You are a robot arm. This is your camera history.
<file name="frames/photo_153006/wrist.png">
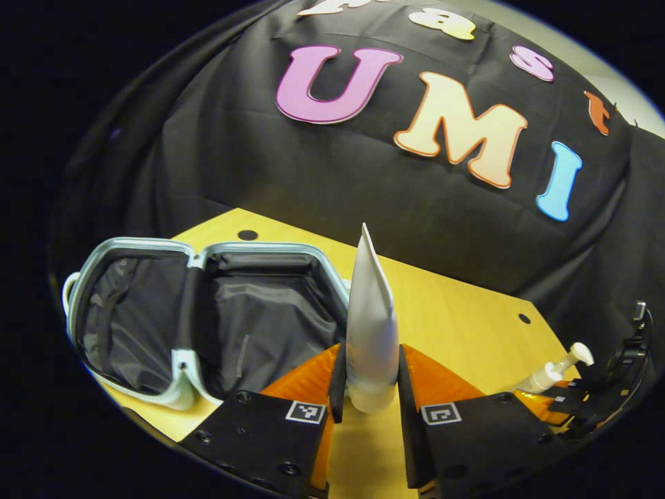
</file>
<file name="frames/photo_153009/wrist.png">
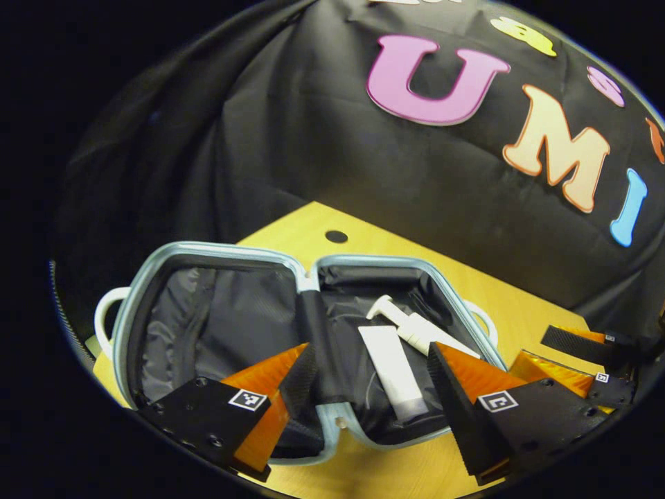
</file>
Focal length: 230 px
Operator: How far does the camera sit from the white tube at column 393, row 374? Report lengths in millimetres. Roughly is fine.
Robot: 217
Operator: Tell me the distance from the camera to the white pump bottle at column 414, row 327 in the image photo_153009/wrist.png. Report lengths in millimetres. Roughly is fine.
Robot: 262
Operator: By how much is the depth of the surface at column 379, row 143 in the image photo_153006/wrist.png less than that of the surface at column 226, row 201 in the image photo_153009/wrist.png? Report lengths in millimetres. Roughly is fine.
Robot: 239
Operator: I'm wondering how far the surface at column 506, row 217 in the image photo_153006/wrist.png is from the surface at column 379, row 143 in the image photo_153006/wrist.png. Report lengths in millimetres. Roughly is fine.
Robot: 416
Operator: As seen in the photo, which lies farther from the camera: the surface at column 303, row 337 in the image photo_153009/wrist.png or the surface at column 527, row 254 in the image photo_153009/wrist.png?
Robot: surface at column 527, row 254 in the image photo_153009/wrist.png
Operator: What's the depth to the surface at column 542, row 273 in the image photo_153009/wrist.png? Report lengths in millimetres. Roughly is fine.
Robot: 428
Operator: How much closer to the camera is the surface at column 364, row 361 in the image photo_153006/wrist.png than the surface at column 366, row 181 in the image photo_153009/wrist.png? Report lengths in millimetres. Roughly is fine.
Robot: 447
